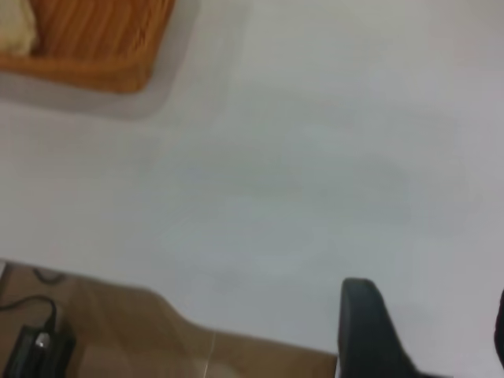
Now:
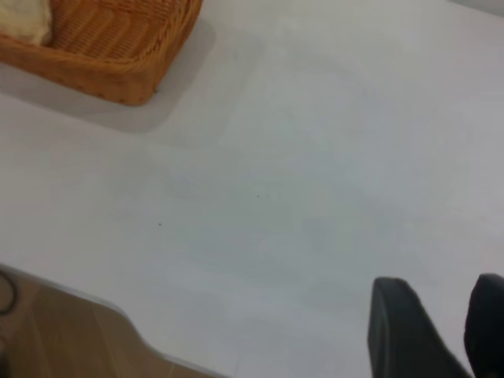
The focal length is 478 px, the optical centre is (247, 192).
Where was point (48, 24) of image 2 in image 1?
[33, 26]
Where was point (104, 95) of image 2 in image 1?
[101, 90]
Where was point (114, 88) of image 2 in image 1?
[109, 84]
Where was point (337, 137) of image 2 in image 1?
[334, 91]
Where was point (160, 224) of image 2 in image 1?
[176, 208]
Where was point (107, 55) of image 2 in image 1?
[96, 46]
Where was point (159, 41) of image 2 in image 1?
[142, 31]
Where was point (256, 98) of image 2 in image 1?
[248, 64]
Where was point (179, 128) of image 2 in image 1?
[179, 109]
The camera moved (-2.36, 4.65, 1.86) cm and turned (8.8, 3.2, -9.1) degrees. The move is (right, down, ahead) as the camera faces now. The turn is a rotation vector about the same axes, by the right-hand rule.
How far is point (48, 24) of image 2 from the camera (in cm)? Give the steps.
Match in image 1: (33, 26)
Lens distortion: small
Without the rotation = (33, 26) rotated by (-8.8, -3.2, 9.1) degrees = (34, 69)
Disparity in y = 69 - 24 = 45 px
Pixels from centre = 69 - 192 = -123 px
Depth = (focal length × move down - pixels from centre × move ahead) / disparity = (478 × 4.65 - (-123) × 1.86) / 45 = (2222.7 - (-228.78)) / 45 = 2451.48 / 45 = 54.5 cm
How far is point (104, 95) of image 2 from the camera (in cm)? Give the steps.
Match in image 1: (101, 90)
Lens distortion: small
Without the rotation = (101, 90) rotated by (-8.8, -3.2, 9.1) degrees = (88, 140)
Disparity in y = 140 - 95 = 45 px
Pixels from centre = 140 - 192 = -52 px
Depth = (focal length × move down - pixels from centre × move ahead) / disparity = (478 × 4.65 - (-52) × 1.86) / 45 = (2222.7 - (-96.72)) / 45 = 2319.42 / 45 = 51.5 cm
